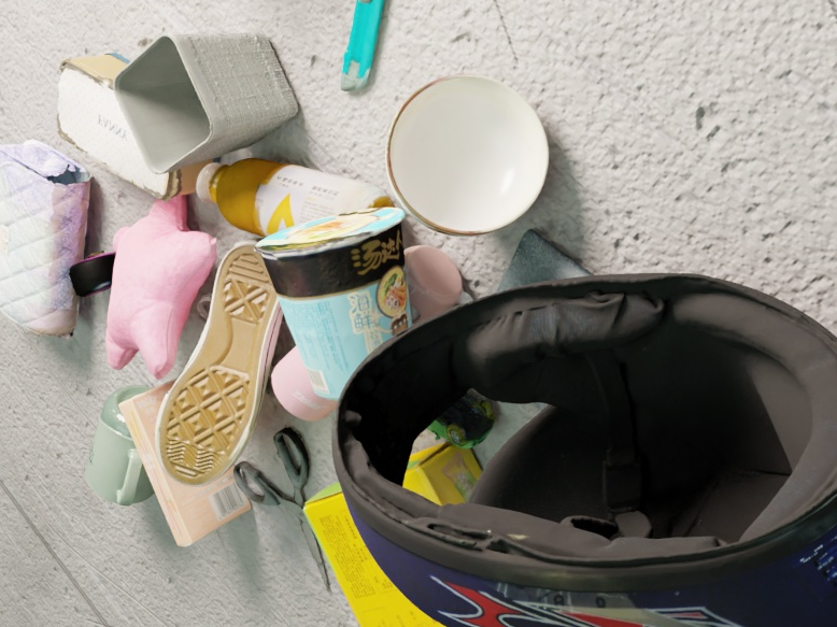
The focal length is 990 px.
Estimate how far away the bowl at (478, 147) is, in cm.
70.7
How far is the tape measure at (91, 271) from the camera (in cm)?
103.2
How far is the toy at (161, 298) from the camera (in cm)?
93.5
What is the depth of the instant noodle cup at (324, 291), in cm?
71.7
